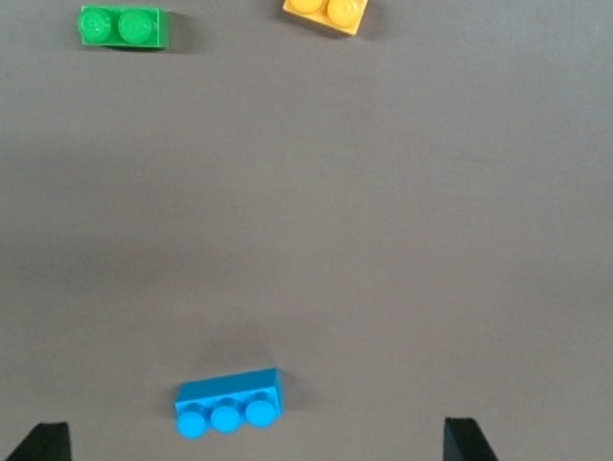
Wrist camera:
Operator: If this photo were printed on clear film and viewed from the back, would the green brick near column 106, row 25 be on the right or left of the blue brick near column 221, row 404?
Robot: right
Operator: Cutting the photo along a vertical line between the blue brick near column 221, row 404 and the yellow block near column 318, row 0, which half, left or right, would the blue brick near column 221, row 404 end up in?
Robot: left
